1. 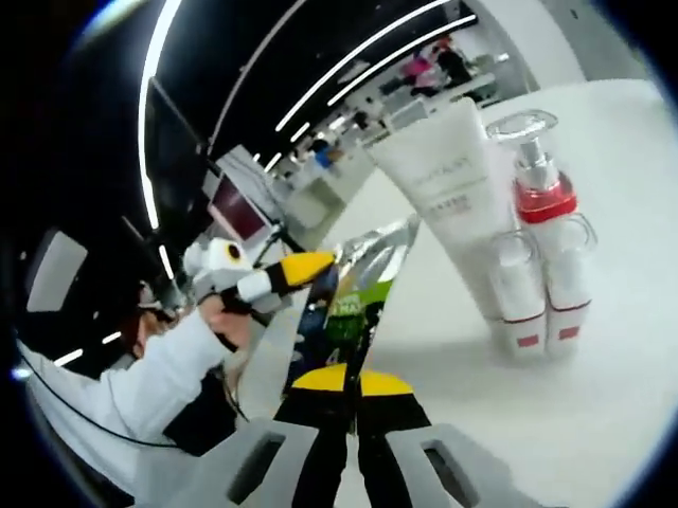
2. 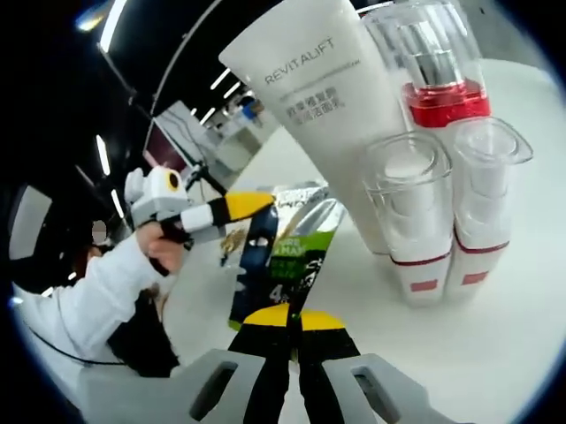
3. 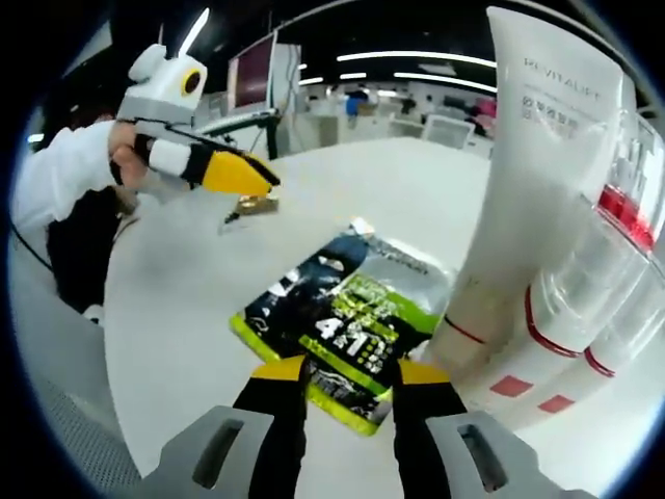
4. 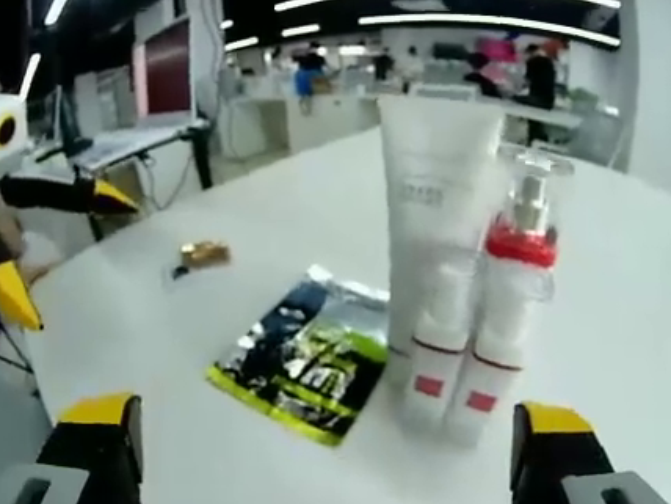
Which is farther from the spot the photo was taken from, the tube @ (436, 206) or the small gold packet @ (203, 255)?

the small gold packet

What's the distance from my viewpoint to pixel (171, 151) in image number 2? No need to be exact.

around 0.5 m

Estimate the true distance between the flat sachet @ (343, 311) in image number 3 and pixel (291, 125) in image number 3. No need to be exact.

around 3.8 m

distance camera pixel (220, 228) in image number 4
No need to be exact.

around 0.5 m

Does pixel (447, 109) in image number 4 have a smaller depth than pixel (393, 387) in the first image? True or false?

false

